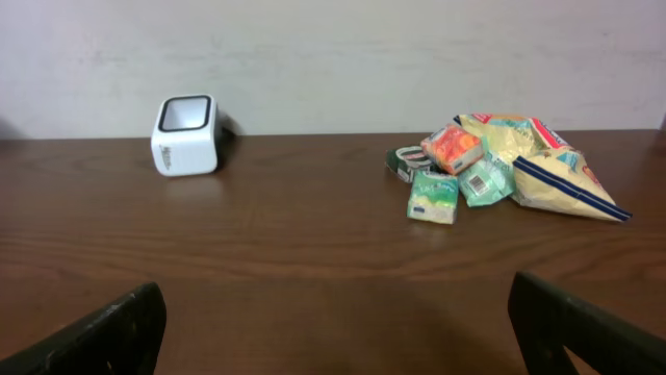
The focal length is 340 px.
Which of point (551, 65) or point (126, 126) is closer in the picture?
point (551, 65)

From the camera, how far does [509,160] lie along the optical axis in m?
0.421

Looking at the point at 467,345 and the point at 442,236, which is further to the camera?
the point at 442,236

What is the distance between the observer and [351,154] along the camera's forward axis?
54.1cm

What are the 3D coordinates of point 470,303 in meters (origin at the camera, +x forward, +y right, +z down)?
(0.289, 0.121, 0.101)

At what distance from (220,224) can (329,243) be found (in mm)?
136

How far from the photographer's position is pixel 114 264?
1.139 ft

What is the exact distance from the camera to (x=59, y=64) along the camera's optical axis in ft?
1.861

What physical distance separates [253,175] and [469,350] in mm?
355

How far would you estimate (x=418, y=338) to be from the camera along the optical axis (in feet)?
0.861

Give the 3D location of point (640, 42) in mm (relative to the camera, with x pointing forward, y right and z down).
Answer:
(520, 482, -223)

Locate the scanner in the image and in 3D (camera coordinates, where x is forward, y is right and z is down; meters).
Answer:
(188, 136), at (0.471, -0.197, -0.069)

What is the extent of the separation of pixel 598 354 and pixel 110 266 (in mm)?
399

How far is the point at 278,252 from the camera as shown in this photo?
1.161 ft

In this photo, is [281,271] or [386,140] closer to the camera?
[281,271]

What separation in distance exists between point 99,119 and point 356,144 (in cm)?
47.8

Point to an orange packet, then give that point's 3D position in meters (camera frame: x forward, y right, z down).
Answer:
(453, 148), at (0.424, 0.155, -0.047)

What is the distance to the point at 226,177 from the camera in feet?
1.628

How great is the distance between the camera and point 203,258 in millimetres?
349
